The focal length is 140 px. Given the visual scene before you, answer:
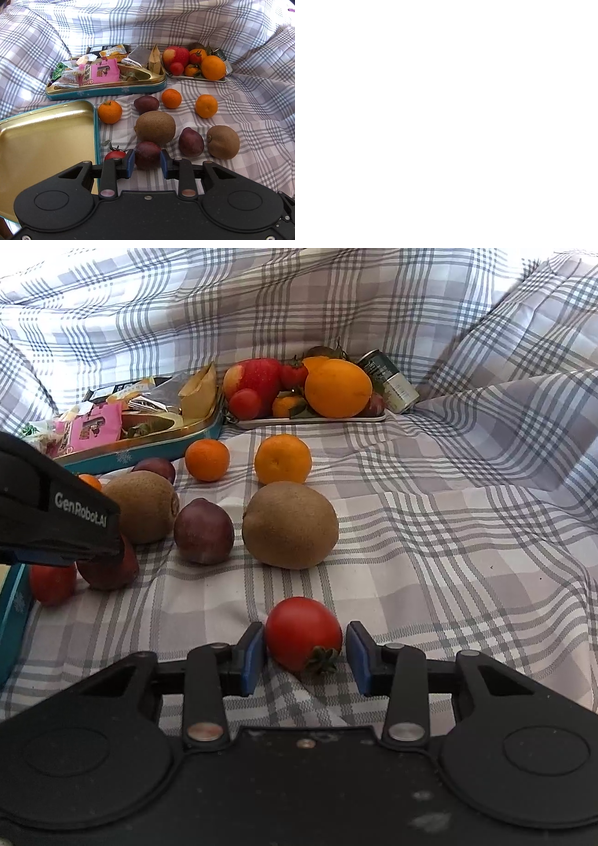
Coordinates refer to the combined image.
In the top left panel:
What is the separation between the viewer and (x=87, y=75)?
0.279 metres

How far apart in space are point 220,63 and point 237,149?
8.98 inches

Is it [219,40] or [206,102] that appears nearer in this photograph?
[206,102]

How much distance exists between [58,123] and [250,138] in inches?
14.80

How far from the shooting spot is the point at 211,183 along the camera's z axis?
0.221ft

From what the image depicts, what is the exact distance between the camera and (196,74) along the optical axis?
32.7 cm

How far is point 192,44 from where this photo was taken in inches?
15.36

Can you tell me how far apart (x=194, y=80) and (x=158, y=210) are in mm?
338

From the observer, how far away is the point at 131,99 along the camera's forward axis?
0.272 m

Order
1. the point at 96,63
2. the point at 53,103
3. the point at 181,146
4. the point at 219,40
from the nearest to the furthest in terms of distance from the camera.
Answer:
the point at 181,146 → the point at 53,103 → the point at 96,63 → the point at 219,40

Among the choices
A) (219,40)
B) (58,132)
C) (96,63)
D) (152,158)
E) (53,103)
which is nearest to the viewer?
(152,158)

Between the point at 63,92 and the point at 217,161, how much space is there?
0.329 meters

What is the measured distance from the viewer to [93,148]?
0.637 feet

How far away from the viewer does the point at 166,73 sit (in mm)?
331

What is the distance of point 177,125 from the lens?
0.772ft

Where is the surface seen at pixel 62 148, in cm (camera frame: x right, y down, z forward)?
(-14.1, 4.6, 18.9)

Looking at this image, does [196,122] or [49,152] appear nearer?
[49,152]

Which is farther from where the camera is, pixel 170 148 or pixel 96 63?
pixel 96 63

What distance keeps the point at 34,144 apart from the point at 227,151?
1.067 ft

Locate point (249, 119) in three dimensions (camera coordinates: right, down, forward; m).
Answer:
(0.232, -0.002, 0.255)

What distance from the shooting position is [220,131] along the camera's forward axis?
17.9cm

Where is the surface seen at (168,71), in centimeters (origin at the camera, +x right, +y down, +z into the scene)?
(5.0, -12.5, 33.7)

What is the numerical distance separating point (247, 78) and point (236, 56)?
4.36 inches
